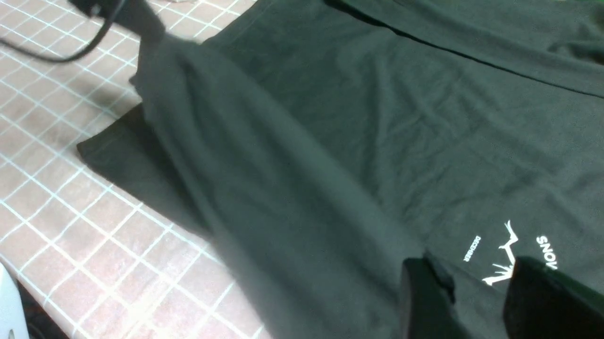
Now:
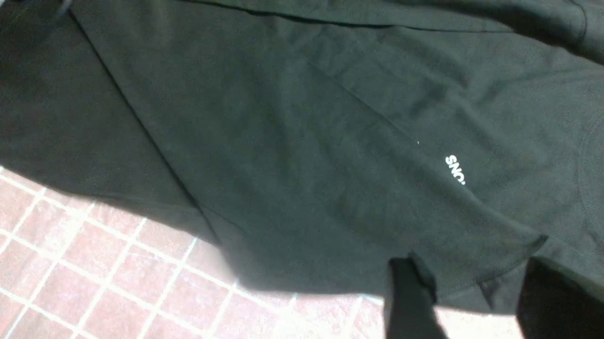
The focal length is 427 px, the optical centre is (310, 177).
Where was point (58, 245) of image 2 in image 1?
[177, 271]
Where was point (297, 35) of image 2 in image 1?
[397, 121]
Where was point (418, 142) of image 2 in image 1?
[508, 220]
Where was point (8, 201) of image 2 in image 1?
[142, 230]
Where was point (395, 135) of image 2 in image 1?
[485, 211]
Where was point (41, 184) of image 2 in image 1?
[171, 220]
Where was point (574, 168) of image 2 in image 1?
out of view
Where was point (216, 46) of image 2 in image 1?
[328, 125]
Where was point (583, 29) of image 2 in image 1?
out of view
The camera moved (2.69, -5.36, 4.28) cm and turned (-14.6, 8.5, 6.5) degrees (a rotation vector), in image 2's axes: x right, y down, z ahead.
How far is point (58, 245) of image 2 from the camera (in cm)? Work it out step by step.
In image 1: (177, 271)
Lens distortion: small
Corrected for the turn = (177, 271) rotated by (14.6, -8.5, -6.5) degrees = (114, 181)
Parallax in y = 181 - 245 = -64 px
Pixels from centre = 181 - 177 = 4 px
Depth = (focal length × move down - pixels from centre × move ahead) / parallax = (427 × (-5.36) - 4 × 4.28) / (-64) = (-2288.72 - 17.12) / (-64) = -2305.84 / (-64) = 36.0 cm
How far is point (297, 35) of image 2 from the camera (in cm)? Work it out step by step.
In image 1: (397, 121)
Lens distortion: small
Corrected for the turn = (397, 121) rotated by (14.6, -8.5, -6.5) degrees = (323, -1)
Parallax in y = -1 - 35 = -36 px
Pixels from centre = -1 - 177 = -178 px
Depth = (focal length × move down - pixels from centre × move ahead) / parallax = (427 × (-5.36) - (-178) × 4.28) / (-36) = (-2288.72 - (-761.84)) / (-36) = -1526.88 / (-36) = 42.4 cm
